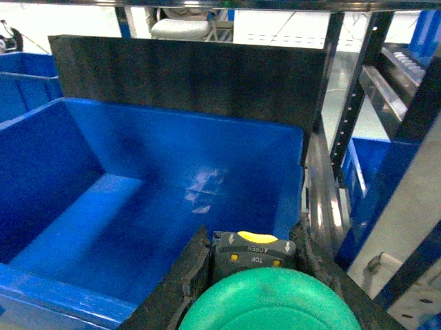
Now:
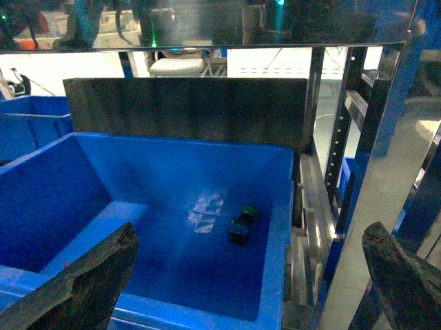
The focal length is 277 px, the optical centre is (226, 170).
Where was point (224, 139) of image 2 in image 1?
[227, 114]
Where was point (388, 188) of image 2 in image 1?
[428, 194]
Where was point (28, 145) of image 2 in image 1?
[17, 107]
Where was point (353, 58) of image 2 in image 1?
[374, 29]
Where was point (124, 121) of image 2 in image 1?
[117, 87]
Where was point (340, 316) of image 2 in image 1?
hidden
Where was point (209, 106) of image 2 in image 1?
[212, 75]
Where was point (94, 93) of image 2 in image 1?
[84, 53]
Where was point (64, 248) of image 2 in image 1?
[52, 222]
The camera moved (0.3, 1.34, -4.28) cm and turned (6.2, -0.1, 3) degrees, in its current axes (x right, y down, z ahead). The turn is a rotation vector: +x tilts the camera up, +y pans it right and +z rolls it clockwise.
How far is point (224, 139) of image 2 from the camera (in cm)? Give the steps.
In image 1: (227, 114)
Lens distortion: small
Without the rotation = (227, 114) rotated by (-6.2, 0.1, -3) degrees = (225, 145)
Parallax in y = 145 − 139 = 6 px, too small to triangulate
Depth ≈ 53.0 cm
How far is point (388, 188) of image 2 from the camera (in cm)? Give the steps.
In image 1: (428, 194)
Lens distortion: small
Without the rotation = (428, 194) rotated by (-6.2, 0.1, -3) degrees = (433, 214)
Parallax in x = 433 − 388 = 45 px
Pixels from centre = 433 − 226 = 207 px
Depth = (focal length × move right − pixels from centre × move ahead) ÷ parallax = (277 × 0.3 − 207 × (-4.28)) ÷ 45 = (83.1 − (-885.96)) ÷ 45 = 969.06 ÷ 45 = 21.5 cm
